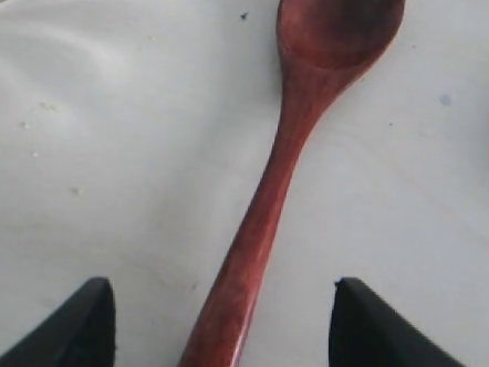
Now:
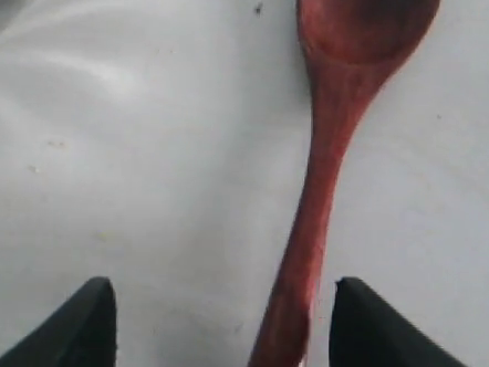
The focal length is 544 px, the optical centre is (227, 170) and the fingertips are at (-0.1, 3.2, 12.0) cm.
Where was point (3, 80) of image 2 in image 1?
[5, 44]
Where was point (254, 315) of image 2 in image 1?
[207, 278]
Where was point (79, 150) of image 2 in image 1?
[67, 115]
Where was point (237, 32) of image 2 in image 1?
[223, 32]
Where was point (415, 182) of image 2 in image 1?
[364, 176]
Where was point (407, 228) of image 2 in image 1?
[353, 213]
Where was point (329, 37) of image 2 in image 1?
[303, 42]
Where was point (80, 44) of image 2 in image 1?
[79, 24]
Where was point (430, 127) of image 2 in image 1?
[382, 131]
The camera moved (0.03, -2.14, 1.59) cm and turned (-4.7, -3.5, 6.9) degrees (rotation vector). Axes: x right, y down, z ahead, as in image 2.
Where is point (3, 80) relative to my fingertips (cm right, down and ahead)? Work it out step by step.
In image 1: (5, 44)
Lens distortion: small
Corrected for the turn = (5, 44) rotated by (4.7, 3.5, -6.9) degrees = (23, 25)
Parallax in y = 25 - 80 = -55 px
Pixels from centre = 25 - 170 = -145 px
Depth = (focal length * move down - pixels from centre * move ahead) / parallax = (544 * (-2.14) - (-145) * 1.59) / (-55) = (-1164.16 - (-230.55)) / (-55) = -933.61 / (-55) = 17.0 cm
Right of the camera = (x - centre x) * depth / focal length = (3 - 227) * 17.0 / 544 = -7.0 cm
Down from the camera = (y - centre y) * depth / focal length = (80 - 170) * 17.0 / 544 = -2.8 cm
From the fingertips = (right, down, depth) - fingertips = (-7.0, -2.8, 17.0) - (-0.1, 3.2, 12.0) = (-6.9, -6.0, 5.0) cm
Would closing now pinch that exact spot? no
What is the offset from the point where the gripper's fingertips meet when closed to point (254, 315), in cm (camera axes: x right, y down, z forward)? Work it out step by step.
In image 1: (207, 278)
Lens distortion: small
Corrected for the turn = (207, 278) rotated by (4.7, 3.5, -6.9) degrees = (251, 232)
Parallax in y = 232 - 315 = -83 px
Pixels from centre = 232 - 170 = 62 px
Depth = (focal length * move down - pixels from centre * move ahead) / parallax = (544 * (-2.14) - 62 * 1.59) / (-83) = (-1164.16 - 98.58) / (-83) = -1262.74 / (-83) = 15.2 cm
Right of the camera = (x - centre x) * depth / focal length = (254 - 227) * 15.2 / 544 = 0.8 cm
Down from the camera = (y - centre y) * depth / focal length = (315 - 170) * 15.2 / 544 = 4.1 cm
From the fingertips = (right, down, depth) - fingertips = (0.8, 4.1, 15.2) - (-0.1, 3.2, 12.0) = (0.9, 0.9, 3.2) cm
Would closing now pinch that exact spot? no
